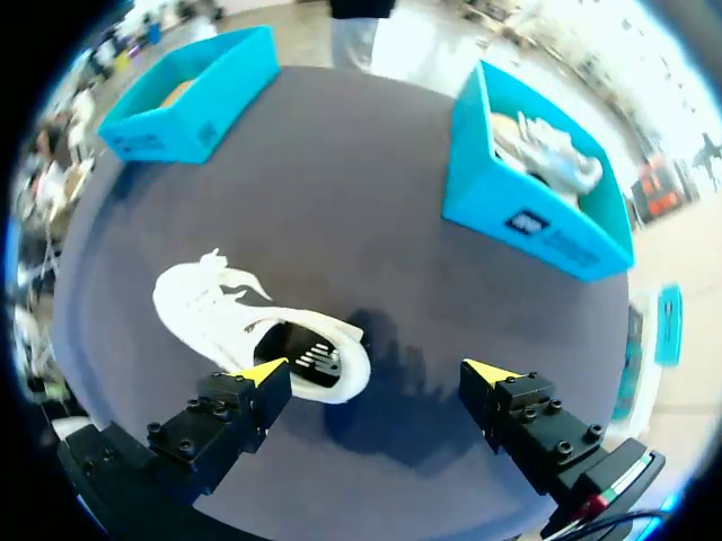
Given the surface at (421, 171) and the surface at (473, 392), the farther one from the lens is the surface at (421, 171).
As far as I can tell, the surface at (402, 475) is 9.9 inches from the camera.
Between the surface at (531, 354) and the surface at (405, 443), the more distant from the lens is the surface at (531, 354).
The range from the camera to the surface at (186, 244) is 10.6 inches.
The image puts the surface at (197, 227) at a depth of 10.9 inches.
